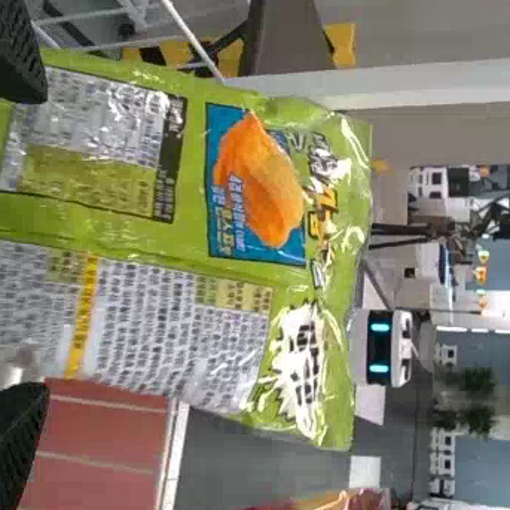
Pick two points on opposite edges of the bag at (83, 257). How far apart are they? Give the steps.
Real size ≈ 12.8 cm
Endpoints: (74, 376), (100, 59)
Apparent size = √((100 − 74)² + (376 − 59)²) = 318 px
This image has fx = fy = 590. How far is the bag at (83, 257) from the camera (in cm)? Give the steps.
Distance from the camera = focal length × real size ÷ apparent size = 590 × 12.8 ÷ 318 = 23.7 cm
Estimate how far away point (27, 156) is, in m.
0.215
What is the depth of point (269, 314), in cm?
24.7
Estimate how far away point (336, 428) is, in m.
0.280
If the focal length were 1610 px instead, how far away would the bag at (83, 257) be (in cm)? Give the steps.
Distance from the camera = focal length × real size ÷ apparent size = 1610 × 12.8 ÷ 318 = 64.8 cm
